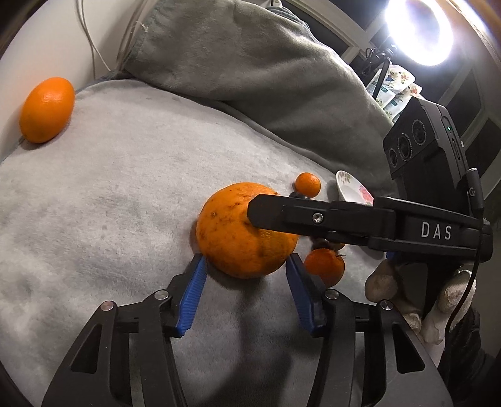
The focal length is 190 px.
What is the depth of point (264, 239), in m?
0.111
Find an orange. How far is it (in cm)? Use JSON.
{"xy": [242, 250], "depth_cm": 10.9}
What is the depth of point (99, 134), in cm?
14.4
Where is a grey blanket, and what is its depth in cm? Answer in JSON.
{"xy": [240, 54], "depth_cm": 22.6}
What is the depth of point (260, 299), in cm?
13.3
